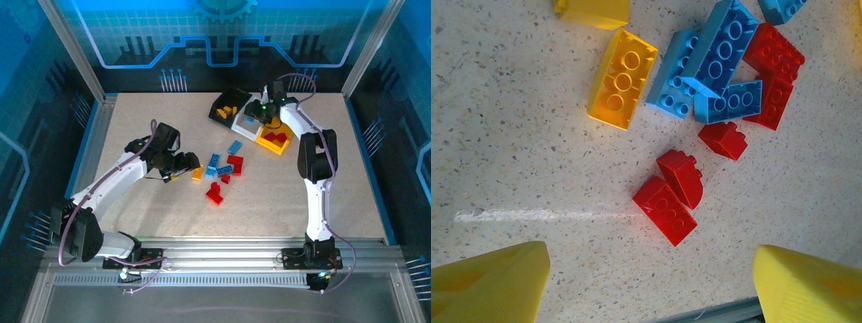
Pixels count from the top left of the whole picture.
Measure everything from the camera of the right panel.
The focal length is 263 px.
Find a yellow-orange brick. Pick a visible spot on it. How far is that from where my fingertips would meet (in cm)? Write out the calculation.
Where the fingertips would meet: pixel (650, 257), depth ≈ 9.3 cm
Yellow-orange brick: pixel (621, 80), depth ≈ 18.8 cm
Forward = object depth - fingertip depth = 18.8 - 9.3 = 9.5 cm
Right of the fingertips ≈ -1.9 cm
Down from the fingertips ≈ -9.2 cm
Straight-line distance = √(forward² + right² + down²) = √(9.5² + (-1.9)² + (-9.2)²) = 13.4 cm
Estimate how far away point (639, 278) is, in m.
0.277
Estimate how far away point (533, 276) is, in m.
0.083
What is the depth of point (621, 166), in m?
0.230
